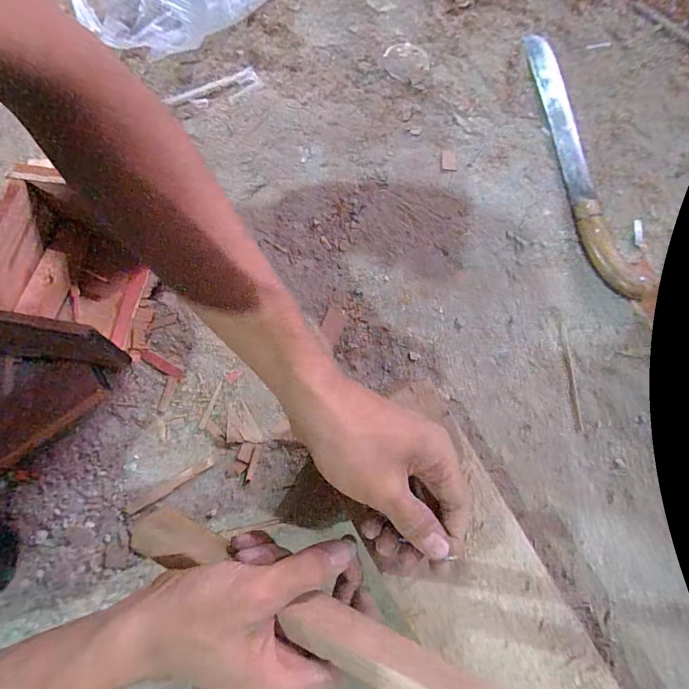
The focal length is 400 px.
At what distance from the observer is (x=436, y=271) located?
0.40 metres

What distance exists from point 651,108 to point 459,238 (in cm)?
28.7

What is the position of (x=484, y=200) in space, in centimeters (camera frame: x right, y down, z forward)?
(14.9, -15.2, 41.9)

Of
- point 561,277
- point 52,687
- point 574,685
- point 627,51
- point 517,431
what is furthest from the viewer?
point 627,51

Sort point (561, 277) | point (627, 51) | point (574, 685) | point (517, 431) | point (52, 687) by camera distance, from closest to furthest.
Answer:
point (52, 687)
point (574, 685)
point (517, 431)
point (561, 277)
point (627, 51)

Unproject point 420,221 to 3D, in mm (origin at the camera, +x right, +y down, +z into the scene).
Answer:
(79, -129, 413)

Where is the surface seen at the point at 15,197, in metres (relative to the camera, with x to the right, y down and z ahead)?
(-0.282, -0.126, 0.339)

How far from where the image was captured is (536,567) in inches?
11.42

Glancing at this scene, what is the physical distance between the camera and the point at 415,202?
0.42 metres

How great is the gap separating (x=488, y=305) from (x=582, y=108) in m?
0.28

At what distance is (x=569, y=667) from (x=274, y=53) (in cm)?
65.9

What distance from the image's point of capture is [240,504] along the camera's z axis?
36.8 cm

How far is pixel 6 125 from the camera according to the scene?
45.3cm

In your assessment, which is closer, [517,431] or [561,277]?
[517,431]

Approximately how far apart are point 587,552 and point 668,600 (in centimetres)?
8.6

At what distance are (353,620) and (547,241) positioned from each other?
39.4 cm

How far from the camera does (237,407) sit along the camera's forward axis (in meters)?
0.38

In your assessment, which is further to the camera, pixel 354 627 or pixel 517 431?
pixel 517 431

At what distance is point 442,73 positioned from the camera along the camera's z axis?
46.4cm

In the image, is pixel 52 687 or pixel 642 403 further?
pixel 642 403

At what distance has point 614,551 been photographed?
0.36m

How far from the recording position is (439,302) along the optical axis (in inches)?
15.64

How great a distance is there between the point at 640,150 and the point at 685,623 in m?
0.48
